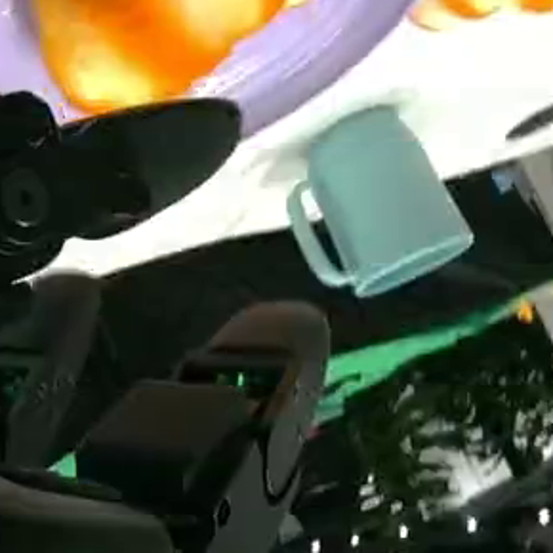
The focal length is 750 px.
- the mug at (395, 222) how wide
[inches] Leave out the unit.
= 3.7
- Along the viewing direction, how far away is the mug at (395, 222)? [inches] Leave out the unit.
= 17.1
